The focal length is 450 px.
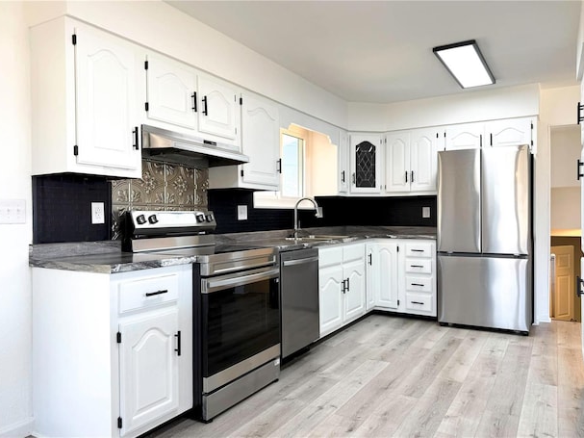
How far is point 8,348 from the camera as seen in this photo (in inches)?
83.4

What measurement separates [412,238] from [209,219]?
7.31 ft

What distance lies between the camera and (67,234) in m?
2.39

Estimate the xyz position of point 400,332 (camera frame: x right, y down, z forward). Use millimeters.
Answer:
(987, 1031, 4046)

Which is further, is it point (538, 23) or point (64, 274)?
point (538, 23)

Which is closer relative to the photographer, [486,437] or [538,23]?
[486,437]

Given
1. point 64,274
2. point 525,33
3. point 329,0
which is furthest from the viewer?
point 525,33

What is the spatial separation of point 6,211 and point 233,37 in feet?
5.96

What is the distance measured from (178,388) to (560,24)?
3.22 metres

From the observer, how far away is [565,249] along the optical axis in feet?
17.8

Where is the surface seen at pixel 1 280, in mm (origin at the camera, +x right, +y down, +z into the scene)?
(-1362, 289, 2099)

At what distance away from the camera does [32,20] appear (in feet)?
7.16

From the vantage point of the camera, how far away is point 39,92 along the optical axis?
2.19 m

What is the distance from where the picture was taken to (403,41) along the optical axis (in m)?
3.17

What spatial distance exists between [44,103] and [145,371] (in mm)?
1372

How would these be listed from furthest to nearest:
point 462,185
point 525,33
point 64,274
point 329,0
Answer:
1. point 462,185
2. point 525,33
3. point 329,0
4. point 64,274

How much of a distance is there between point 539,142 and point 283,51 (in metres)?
2.78

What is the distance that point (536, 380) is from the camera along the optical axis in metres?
2.86

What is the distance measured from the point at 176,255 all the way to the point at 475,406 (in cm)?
185

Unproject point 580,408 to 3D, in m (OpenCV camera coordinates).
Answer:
(1.58, 1.04, 2.44)

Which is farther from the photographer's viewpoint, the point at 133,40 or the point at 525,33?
the point at 525,33

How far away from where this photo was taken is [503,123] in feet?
14.2

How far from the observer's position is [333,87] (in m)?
4.28
